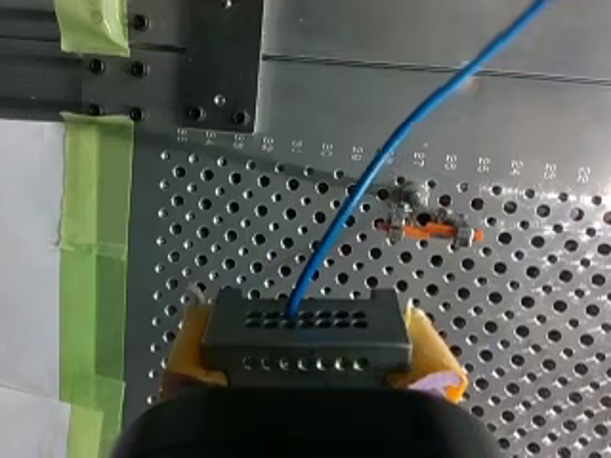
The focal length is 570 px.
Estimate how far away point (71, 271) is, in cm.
42.1
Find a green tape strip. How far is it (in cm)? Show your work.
Location: (98, 136)
Opposite edges: (62, 286), (125, 287)
Apparent size = sqrt((125 - 62)**2 + (287 - 286)**2) = 63 px
Real size ~ 4.8 cm
Distance from the camera = focal length * real size / apparent size = 570 * 4.8 / 63 = 43.4 cm
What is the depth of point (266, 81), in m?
0.377
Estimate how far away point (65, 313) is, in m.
0.428
